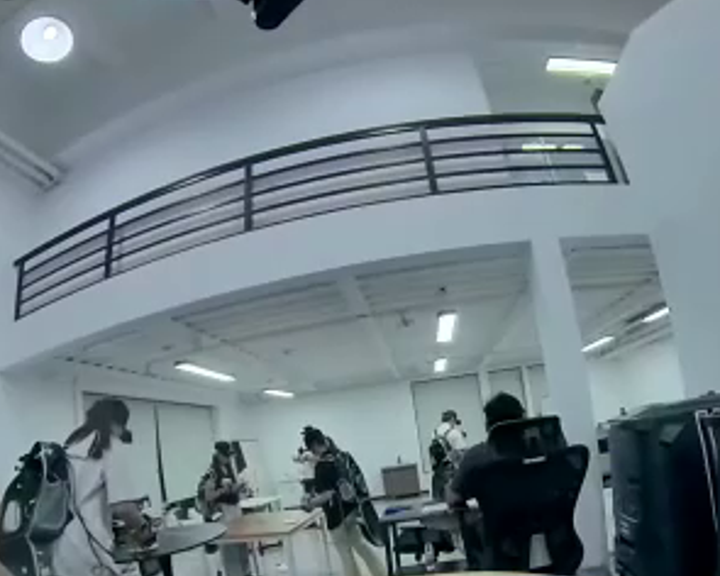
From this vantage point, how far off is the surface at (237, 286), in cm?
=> around 257.8 cm
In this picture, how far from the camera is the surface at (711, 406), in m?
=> around 1.195 m
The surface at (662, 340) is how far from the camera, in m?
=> around 3.827 m
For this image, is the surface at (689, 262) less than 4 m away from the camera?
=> yep
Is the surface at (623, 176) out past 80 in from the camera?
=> yep
